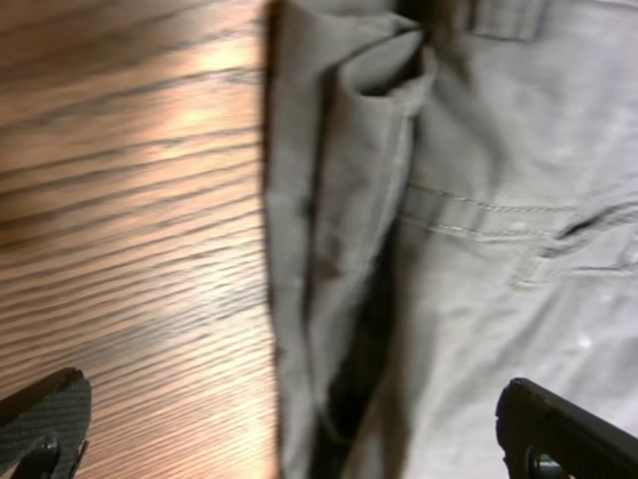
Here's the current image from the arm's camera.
Operator: Where along the depth axis is the surface at (5, 21), counting from the camera? I need it in inches. Number only.
Robot: 3.4
Operator: Let me know the depth of the surface at (594, 55). I need it in inches. Number only.
Robot: 6.0
Operator: Less than 10 inches from the camera: is that where the surface at (160, 93) is?
Robot: Yes
Operator: The surface at (402, 459) is how far from the camera? I need it in inches. Number only.
Robot: 7.3
Operator: What depth does the camera see the surface at (342, 220) at? I need it in inches. Number only.
Robot: 5.3
Operator: Compute the depth of the surface at (410, 335) in camera coordinates. I need it in inches. Number only.
Robot: 6.5
Operator: Give me the depth of the surface at (461, 188). I need it in inches. Number only.
Robot: 5.8
Operator: How far off is the surface at (402, 459) from the surface at (5, 21)? I need it in inches. Number only.
Robot: 7.8
